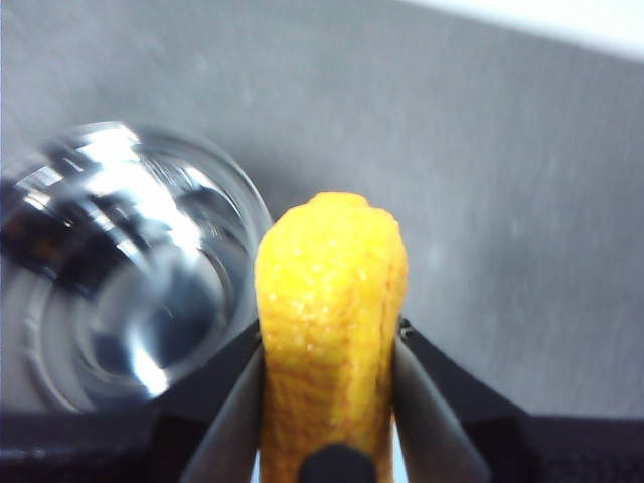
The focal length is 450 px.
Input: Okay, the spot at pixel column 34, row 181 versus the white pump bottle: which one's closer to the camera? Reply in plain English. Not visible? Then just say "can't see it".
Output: can't see it
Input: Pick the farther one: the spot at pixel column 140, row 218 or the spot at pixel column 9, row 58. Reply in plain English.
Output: Of the pair the spot at pixel column 140, row 218 and the spot at pixel column 9, row 58, the one farther out is the spot at pixel column 9, row 58.
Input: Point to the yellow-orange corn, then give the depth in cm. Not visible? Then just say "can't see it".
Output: column 330, row 322, 9.4cm
